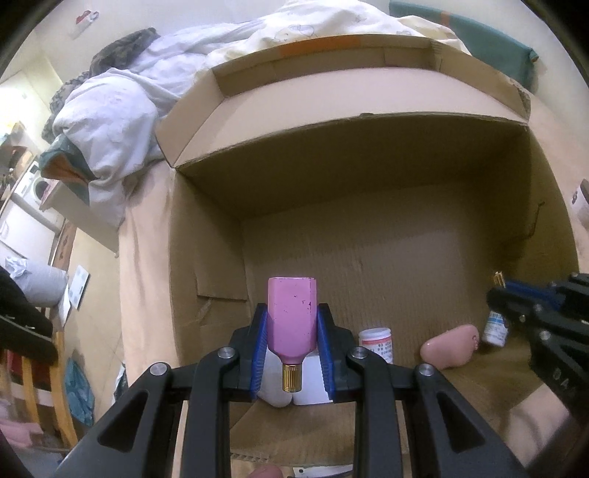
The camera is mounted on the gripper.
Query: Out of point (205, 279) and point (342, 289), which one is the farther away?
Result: point (342, 289)
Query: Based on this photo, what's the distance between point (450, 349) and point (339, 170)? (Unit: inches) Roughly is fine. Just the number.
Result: 7
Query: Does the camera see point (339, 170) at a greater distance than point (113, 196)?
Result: No
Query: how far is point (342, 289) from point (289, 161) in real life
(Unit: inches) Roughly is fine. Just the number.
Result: 4
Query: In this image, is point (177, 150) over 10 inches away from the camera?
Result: No
